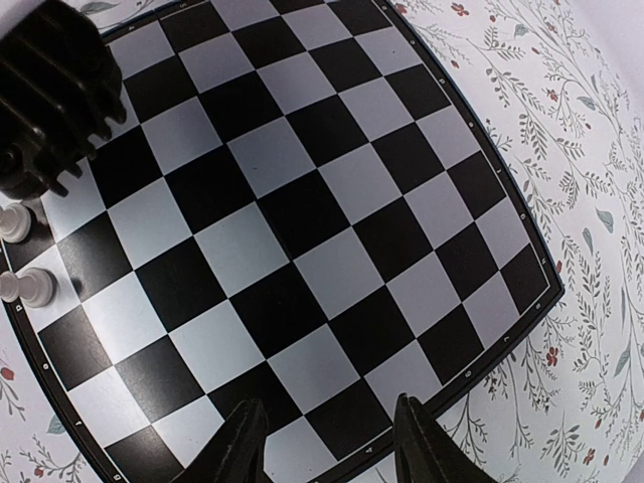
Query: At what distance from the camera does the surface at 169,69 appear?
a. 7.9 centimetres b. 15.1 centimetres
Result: b.
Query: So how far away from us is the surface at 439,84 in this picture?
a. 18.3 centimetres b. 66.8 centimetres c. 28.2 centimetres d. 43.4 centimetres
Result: a.
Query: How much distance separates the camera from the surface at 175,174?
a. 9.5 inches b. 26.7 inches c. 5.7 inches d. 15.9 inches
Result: c.
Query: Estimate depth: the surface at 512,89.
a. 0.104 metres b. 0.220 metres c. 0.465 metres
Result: b.
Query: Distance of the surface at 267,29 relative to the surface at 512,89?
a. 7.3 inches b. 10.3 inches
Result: a.
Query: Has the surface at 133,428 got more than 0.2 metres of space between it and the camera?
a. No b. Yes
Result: a.
